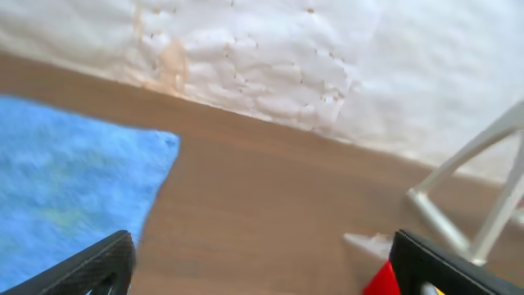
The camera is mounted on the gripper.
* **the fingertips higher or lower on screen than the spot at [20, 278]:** higher
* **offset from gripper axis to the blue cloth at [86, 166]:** left by 0.226m / down by 0.093m
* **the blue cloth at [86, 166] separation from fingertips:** 0.316m
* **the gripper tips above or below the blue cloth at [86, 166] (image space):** below
